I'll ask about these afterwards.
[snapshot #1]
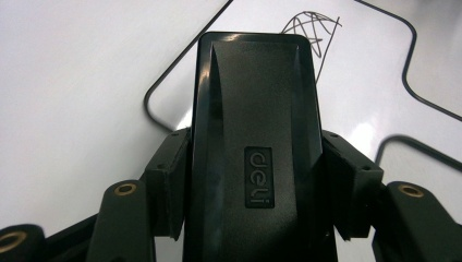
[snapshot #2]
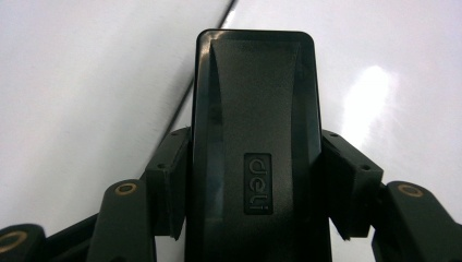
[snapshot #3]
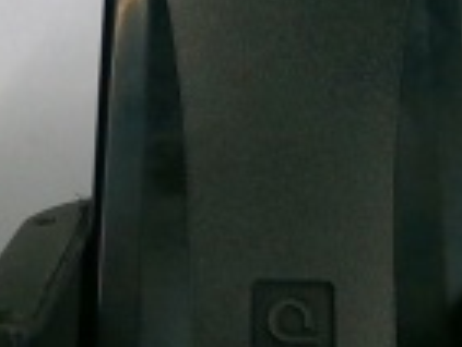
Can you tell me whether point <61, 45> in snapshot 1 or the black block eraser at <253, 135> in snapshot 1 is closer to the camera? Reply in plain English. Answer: The black block eraser at <253, 135> in snapshot 1 is nearer.
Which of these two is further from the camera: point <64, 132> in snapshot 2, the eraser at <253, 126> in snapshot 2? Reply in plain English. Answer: Probably point <64, 132> in snapshot 2.
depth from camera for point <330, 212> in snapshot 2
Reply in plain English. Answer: Around 0.075 metres.
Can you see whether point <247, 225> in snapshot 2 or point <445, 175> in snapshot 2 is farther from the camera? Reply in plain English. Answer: Point <445, 175> in snapshot 2, by depth.
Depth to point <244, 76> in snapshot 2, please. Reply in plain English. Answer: 0.086 metres from the camera.
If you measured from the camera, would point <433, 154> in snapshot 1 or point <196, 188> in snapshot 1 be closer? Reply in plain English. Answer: Point <196, 188> in snapshot 1 is nearer.
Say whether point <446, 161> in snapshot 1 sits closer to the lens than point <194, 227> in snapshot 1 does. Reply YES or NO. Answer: NO
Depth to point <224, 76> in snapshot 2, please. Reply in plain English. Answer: Somewhere near 0.086 metres.
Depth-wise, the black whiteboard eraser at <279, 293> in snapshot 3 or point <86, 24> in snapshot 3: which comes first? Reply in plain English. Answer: The black whiteboard eraser at <279, 293> in snapshot 3, it seems.
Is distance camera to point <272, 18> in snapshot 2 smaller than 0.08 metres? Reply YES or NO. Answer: NO
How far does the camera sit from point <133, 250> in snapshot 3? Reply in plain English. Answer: It's about 0.078 metres away.
